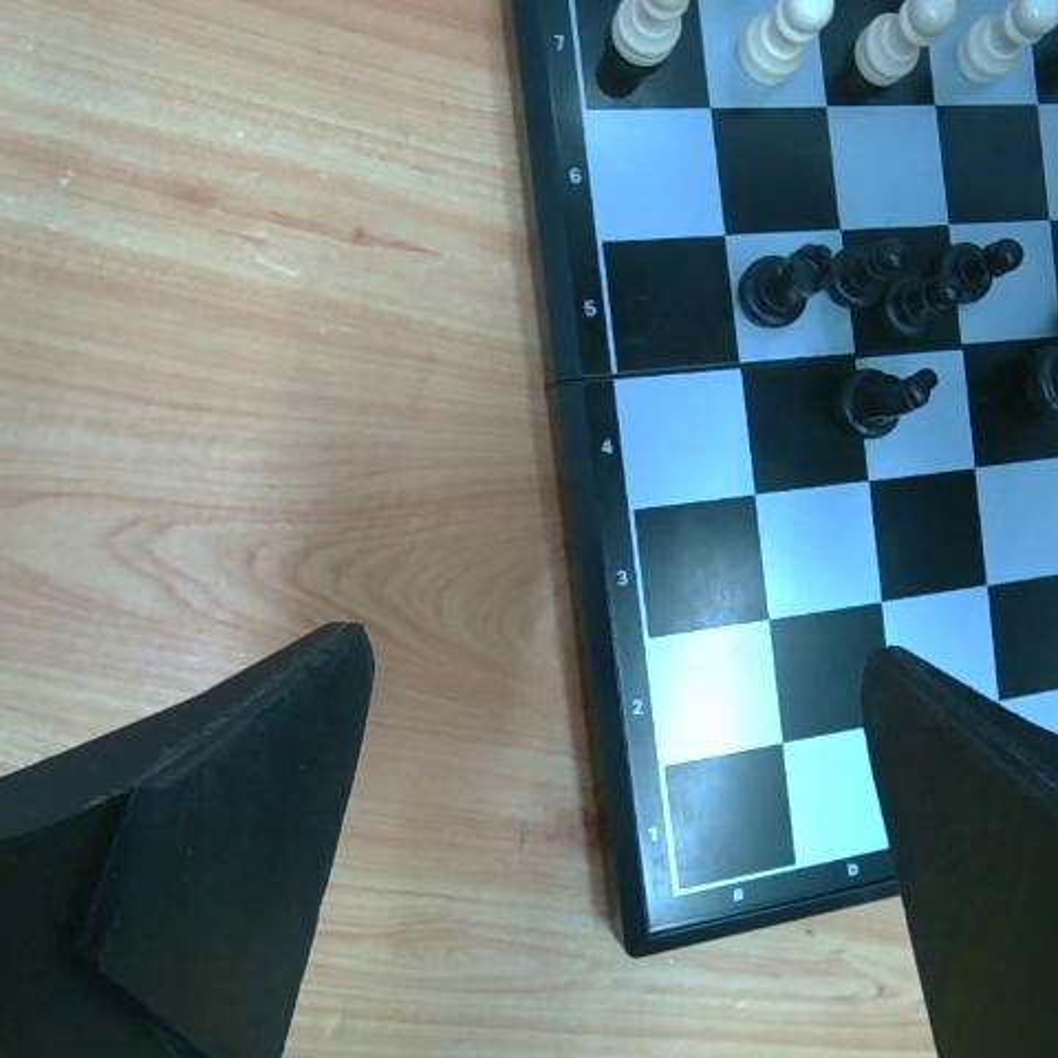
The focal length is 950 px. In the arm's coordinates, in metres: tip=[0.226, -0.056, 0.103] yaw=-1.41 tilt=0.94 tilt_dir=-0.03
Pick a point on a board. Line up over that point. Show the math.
Board: pixel (1006, 538)
Going straight down, the gripper lands at: (523, 625)
Offset right in the picture ~ 0.127 m
Offset up in the picture ~ 0.025 m
Picture right, in the arm's axes = (cos(yaw), sin(yaw)) = (cos(-1.41), sin(-1.41)) = (0.160, -0.987)
Picture up, in the arm's axes = (-sin(yaw), cos(yaw)) = (0.987, 0.160)
Move = offset right * picture right + offset up * picture up = 0.127 * (0.160, -0.987) + 0.025 * (0.987, 0.160) = (0.045, -0.121) m
New position = tip + move = (0.226, -0.056) + (0.045, -0.121) = (0.271, -0.177) m
Length of the move = sqrt(0.045**2 + (-0.121)**2) = 0.129 m
Lined up to begin with (within 0.02 m)? 0.129 >= 0.02, so no
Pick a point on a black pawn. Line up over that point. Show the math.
Black pawn: pixel (882, 397)
Going straight down, the gripper lands at: (523, 625)
Offset right in the picture ~ 0.083 m
Offset up in the picture ~ 0.057 m
Picture right, in the arm's axes = (cos(yaw), sin(yaw)) = (cos(-1.41), sin(-1.41)) = (0.160, -0.987)
Picture up, in the arm's axes = (-sin(yaw), cos(yaw)) = (0.987, 0.160)
Move = offset right * picture right + offset up * picture up = 0.083 * (0.160, -0.987) + 0.057 * (0.987, 0.160) = (0.070, -0.073) m
New position = tip + move = (0.226, -0.056) + (0.070, -0.073) = (0.296, -0.129) m
Length of the move = sqrt(0.070**2 + (-0.073)**2) = 0.101 m
Lined up to begin with (within 0.02 m)? 0.101 >= 0.02, so no
